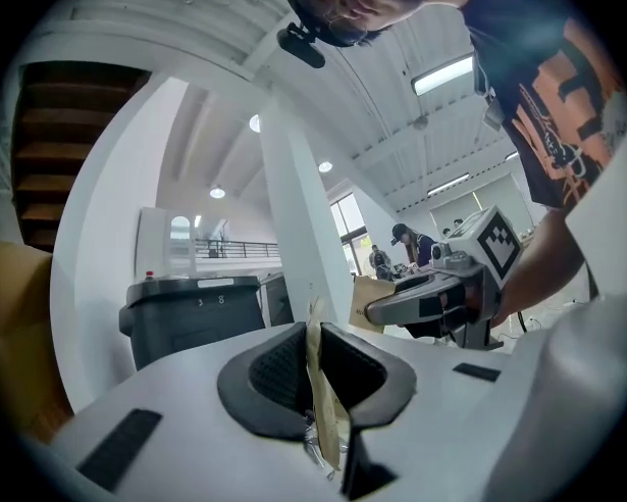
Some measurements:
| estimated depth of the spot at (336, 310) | 0.543 meters |
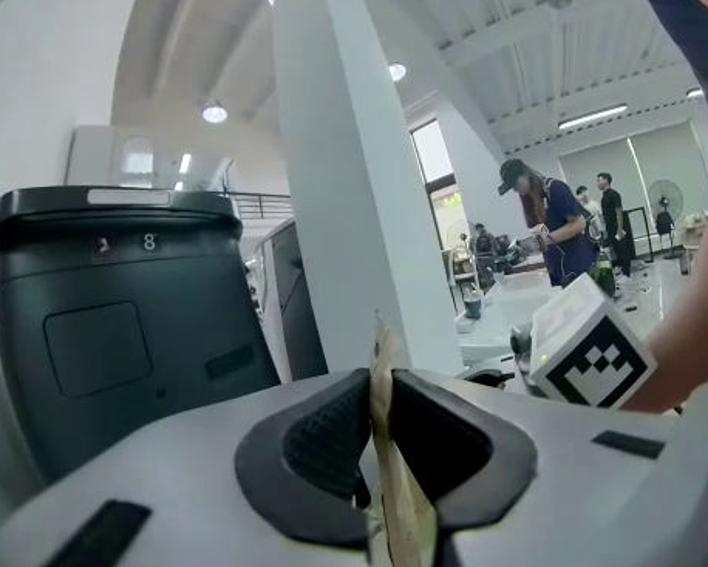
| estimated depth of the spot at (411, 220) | 0.410 meters |
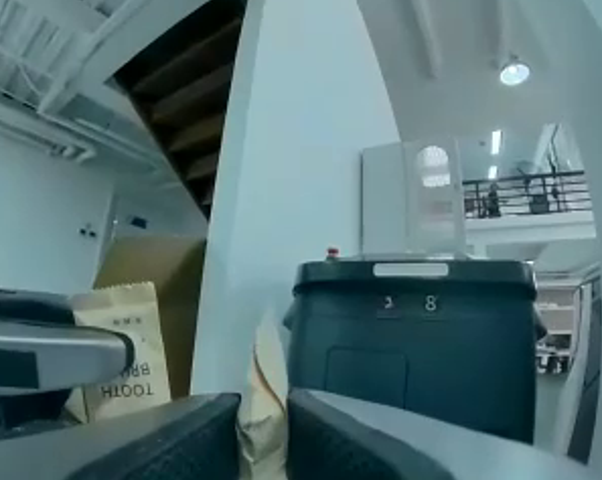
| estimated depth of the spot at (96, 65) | 1.647 meters |
